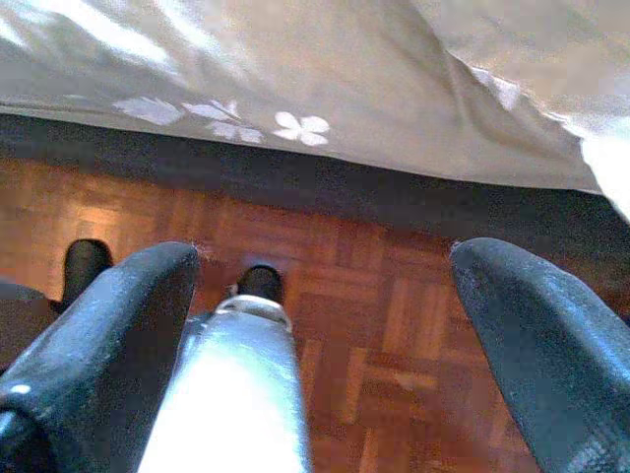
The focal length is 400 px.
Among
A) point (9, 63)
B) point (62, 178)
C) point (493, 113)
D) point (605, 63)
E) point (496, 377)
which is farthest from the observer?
point (62, 178)

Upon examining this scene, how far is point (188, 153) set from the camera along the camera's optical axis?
0.36 m

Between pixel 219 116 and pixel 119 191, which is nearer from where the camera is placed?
pixel 219 116

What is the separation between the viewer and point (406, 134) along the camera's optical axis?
255 millimetres

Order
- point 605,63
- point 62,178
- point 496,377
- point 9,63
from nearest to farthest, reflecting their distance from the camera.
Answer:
point 496,377 < point 605,63 < point 9,63 < point 62,178

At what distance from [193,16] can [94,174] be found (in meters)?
0.49

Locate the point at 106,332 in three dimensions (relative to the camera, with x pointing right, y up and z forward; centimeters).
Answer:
(-3.2, -1.6, 6.0)

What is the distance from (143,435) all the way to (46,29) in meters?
0.26

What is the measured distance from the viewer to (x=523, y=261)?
0.255 feet

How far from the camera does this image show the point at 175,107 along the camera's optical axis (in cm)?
28.9

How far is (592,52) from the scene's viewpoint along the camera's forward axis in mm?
150

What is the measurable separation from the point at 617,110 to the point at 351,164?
8.47 inches

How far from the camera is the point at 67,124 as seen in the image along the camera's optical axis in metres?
0.37

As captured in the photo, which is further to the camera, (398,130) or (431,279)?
(431,279)

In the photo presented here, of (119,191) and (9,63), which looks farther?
(119,191)

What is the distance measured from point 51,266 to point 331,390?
0.49 meters

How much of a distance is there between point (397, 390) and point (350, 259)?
0.23 m

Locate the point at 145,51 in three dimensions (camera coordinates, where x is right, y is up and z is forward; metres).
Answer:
(-0.103, 0.109, 0.238)

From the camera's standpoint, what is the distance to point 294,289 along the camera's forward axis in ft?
2.12

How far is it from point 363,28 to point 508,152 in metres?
0.12

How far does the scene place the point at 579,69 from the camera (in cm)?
15.5

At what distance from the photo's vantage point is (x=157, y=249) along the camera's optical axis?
0.284 ft

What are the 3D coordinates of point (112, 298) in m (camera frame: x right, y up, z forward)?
(-0.034, -0.011, 0.066)
